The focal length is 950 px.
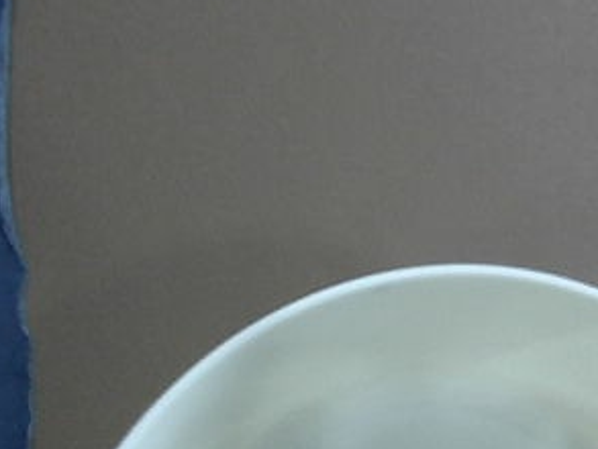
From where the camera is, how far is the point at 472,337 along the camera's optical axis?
17.3 cm

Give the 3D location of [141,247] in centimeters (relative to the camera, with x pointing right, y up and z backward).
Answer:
(-3.0, -0.5, -18.9)

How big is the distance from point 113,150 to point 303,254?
0.042 meters

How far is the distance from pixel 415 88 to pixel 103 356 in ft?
0.271

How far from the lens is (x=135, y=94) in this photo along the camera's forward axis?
0.648 feet

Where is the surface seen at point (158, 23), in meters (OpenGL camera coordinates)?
(-0.028, 0.040, -0.202)

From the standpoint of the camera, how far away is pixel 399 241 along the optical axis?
192 millimetres

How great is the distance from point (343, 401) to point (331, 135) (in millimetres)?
55

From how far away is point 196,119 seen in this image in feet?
0.645

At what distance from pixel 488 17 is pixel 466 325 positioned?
0.238 feet

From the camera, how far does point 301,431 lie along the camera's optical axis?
6.87 inches

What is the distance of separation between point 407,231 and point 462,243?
0.012 metres

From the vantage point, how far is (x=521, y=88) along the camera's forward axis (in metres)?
0.202

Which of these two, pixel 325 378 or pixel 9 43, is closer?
pixel 325 378

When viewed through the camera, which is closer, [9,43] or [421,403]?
[421,403]

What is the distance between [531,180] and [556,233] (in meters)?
0.012

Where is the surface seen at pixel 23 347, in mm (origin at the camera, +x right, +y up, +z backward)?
(-50, -23, -184)

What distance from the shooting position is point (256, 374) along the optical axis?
0.170m

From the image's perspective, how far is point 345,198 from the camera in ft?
0.634

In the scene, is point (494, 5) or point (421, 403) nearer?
point (421, 403)

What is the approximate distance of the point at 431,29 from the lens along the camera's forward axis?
0.670ft
